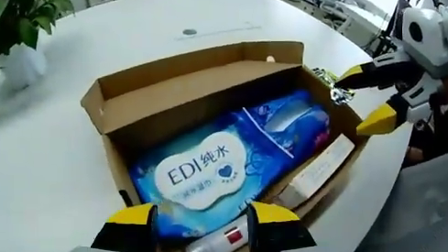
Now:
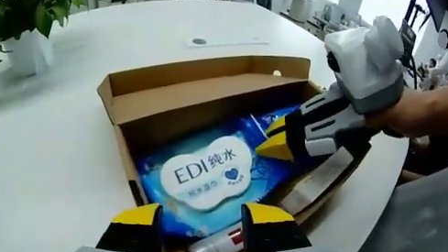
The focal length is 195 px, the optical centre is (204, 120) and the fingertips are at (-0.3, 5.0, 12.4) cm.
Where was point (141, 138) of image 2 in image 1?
[133, 142]
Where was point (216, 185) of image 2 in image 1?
[210, 183]
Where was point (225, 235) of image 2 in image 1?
[222, 235]
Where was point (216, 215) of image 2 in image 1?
[212, 214]
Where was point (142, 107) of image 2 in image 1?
[129, 112]
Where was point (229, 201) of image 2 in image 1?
[224, 199]
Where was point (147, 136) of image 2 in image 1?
[139, 139]
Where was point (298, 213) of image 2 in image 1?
[296, 207]
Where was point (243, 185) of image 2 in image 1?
[237, 182]
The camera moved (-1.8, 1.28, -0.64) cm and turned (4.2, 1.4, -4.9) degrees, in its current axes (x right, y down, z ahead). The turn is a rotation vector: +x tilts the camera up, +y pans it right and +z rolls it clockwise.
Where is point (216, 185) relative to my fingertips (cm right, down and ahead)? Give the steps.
In image 1: (210, 183)
Lens distortion: small
With the camera's turn undone = (210, 183) rotated by (-4.2, -1.4, 4.9) degrees = (199, 199)
Shift in x = 199 − 216 = -17 px
Pixels from centre = 199 − 204 = -5 px
Depth = (focal length × move right − pixels from centre × move ahead) / shift = (195 × (-1.8) − (-5) × (-0.64)) / (-17) = (-351 − 3.2) / (-17) = -354.2 / (-17) = 20.8 cm
Right of the camera ≈ 1.3 cm
Down from the camera ≈ 7.2 cm
From the fingertips = (right, down, depth) − fingertips = (1.3, 7.2, 20.8) − (-0.3, 5.0, 12.4) = (1.6, 2.2, 8.4) cm
Is that point where the fingertips would close? no
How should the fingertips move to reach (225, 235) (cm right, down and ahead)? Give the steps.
In image 1: (222, 235)
Lens distortion: significant, but it mostly cancels in the depth
With the camera's turn undone = (222, 235) rotated by (-4.2, -1.4, 4.9) degrees = (207, 256)
Shift in y = 256 − 235 = 21 px
Pixels from centre = 256 − 120 = 136 px
Depth = (focal length × move down − pixels from centre × move ahead) / shift = (195 × 1.28 − 136 × (-0.64)) / 21 = (249.6 − (-87.04)) / 21 = 336.64 / 21 = 16.0 cm
Right of the camera ≈ 2.1 cm
Down from the camera ≈ 11.0 cm
From the fingertips = (right, down, depth) − fingertips = (2.1, 11.0, 16.0) − (-0.3, 5.0, 12.4) = (2.4, 6.0, 3.6) cm
Is that point where the fingertips would close? no
